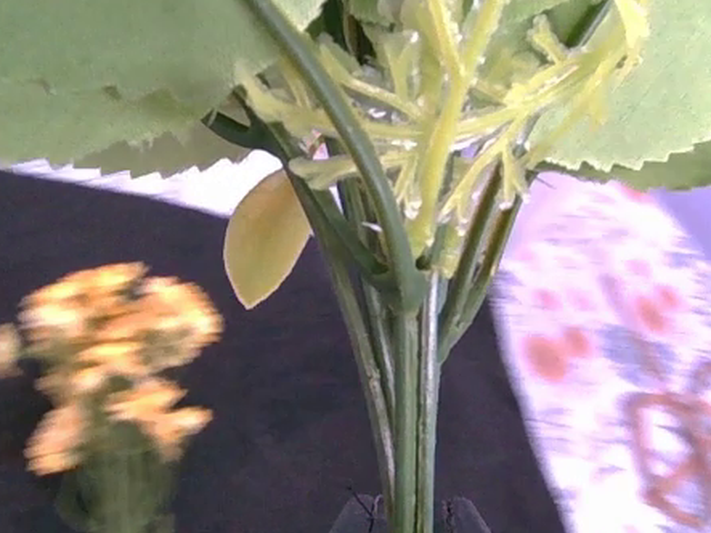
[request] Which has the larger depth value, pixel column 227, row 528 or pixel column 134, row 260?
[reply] Pixel column 134, row 260
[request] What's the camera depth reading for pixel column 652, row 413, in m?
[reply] 0.50 m
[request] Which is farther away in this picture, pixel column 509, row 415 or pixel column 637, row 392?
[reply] Pixel column 637, row 392
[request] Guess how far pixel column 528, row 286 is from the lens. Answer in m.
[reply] 0.53 m
